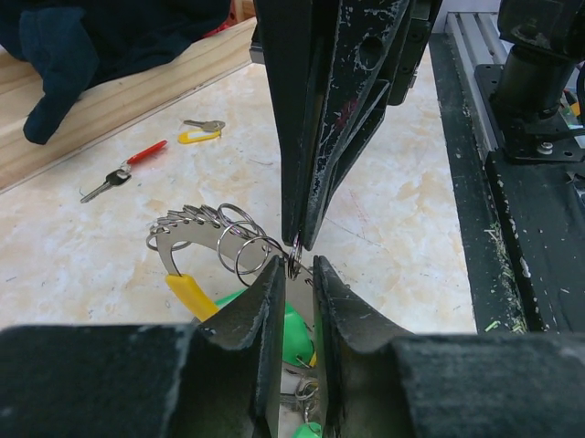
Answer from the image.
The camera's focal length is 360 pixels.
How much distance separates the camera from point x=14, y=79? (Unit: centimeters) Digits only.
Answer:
50.1
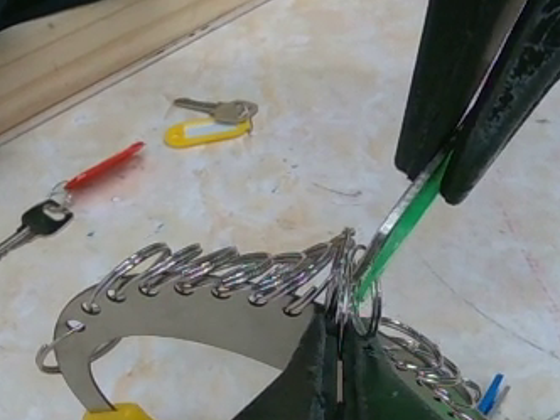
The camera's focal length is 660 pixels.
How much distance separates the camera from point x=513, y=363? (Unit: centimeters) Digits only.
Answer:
25.2
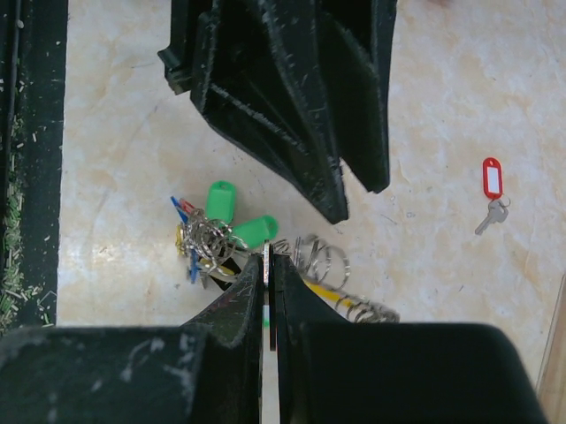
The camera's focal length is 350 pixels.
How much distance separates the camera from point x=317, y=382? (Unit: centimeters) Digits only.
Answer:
3.1
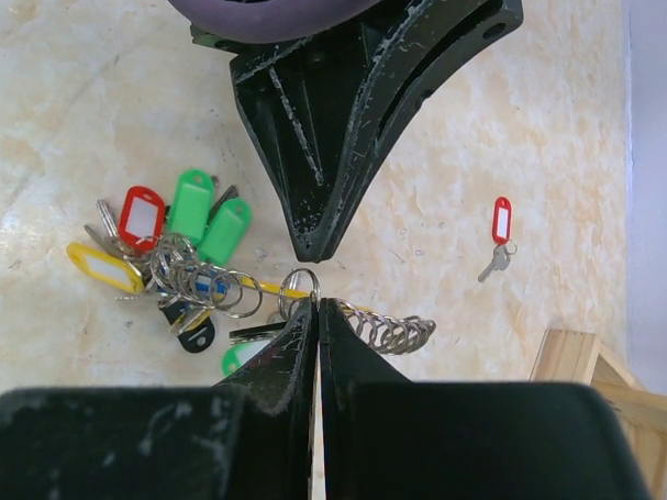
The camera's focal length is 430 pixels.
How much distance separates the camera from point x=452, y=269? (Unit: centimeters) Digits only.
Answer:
38.9
